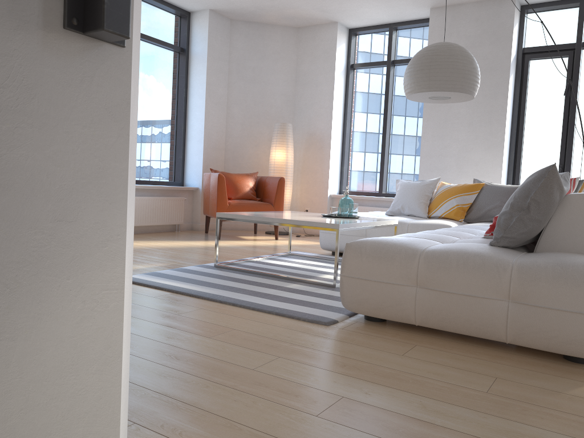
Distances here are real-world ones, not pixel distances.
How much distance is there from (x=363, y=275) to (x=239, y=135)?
16.8 ft

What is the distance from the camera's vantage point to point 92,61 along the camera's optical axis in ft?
2.80

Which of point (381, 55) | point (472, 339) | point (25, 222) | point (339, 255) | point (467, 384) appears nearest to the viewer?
point (25, 222)

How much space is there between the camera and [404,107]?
23.1 ft

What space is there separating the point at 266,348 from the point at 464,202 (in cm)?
349

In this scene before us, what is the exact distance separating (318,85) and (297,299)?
4.85 m

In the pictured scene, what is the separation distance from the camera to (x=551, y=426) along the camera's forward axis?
60.0 inches

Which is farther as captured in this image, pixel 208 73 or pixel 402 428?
pixel 208 73

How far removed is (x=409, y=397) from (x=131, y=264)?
3.55 ft

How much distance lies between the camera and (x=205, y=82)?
22.5ft

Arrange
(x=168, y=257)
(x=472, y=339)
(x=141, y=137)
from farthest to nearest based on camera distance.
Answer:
(x=141, y=137) > (x=168, y=257) > (x=472, y=339)

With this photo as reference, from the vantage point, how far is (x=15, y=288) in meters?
0.77

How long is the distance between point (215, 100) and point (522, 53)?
3.97 m

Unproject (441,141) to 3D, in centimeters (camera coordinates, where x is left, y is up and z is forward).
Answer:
(-186, 96, 631)

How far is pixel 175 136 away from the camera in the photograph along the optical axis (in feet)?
23.3

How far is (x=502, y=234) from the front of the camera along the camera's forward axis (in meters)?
2.49

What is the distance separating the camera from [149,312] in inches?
102

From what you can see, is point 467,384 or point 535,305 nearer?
point 467,384

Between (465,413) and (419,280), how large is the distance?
887mm

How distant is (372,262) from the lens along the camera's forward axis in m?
2.53

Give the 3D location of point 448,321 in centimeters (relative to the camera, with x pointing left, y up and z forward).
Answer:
(-73, -47, 234)

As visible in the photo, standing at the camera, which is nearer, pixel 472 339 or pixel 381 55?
pixel 472 339

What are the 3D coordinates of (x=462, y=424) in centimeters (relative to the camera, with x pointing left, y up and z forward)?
(-51, -61, 151)
